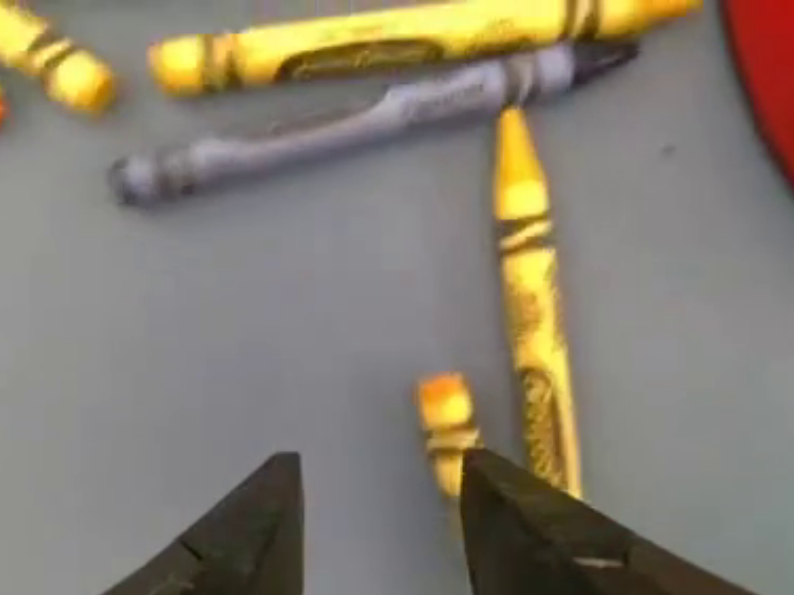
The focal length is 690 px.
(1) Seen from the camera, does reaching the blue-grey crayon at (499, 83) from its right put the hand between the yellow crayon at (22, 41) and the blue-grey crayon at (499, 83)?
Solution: no
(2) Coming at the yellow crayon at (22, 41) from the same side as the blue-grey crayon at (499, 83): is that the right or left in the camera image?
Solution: right
